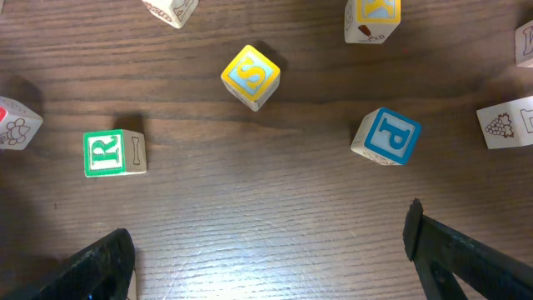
Imagine someone sliding the cube at 113,147 over to the block at 251,75. Right or left, in the image?
right

Which vertical direction in the frame gets the block at 251,75 over to the cube at 113,147?
down

